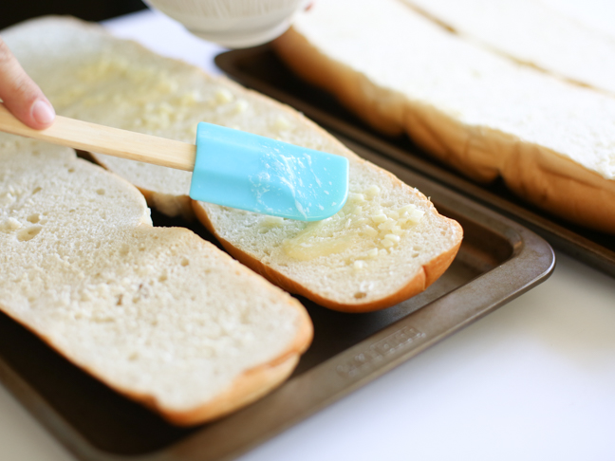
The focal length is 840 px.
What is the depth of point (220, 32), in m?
0.569
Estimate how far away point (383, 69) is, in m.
0.624
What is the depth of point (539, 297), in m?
0.496
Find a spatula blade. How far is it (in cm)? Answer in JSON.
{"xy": [268, 175], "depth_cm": 46.3}
